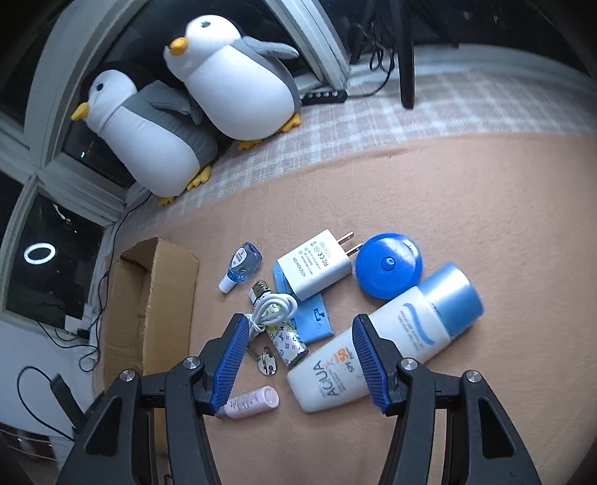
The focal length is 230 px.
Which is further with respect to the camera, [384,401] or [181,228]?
[181,228]

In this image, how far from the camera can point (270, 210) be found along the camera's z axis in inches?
9.51

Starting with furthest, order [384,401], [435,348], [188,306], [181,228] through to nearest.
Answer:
[181,228] > [188,306] > [435,348] > [384,401]

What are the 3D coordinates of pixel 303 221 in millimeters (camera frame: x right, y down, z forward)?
(3, -36, 217)

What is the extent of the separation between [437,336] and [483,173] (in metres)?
0.150

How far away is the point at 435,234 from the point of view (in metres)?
0.155

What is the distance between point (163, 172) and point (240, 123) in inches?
5.94

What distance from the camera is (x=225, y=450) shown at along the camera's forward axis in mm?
172

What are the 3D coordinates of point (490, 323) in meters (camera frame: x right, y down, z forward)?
(0.133, 0.045, 0.115)

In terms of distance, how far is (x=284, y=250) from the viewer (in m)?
0.216

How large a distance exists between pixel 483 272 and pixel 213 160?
0.403 m

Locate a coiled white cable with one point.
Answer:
(274,310)

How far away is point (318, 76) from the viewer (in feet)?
0.883

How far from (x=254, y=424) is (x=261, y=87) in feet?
1.177

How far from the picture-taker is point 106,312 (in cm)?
42.0

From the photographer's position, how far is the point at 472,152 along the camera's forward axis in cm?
15.4

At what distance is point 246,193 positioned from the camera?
0.888ft

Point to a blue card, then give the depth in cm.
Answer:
(313, 321), 17.2 cm
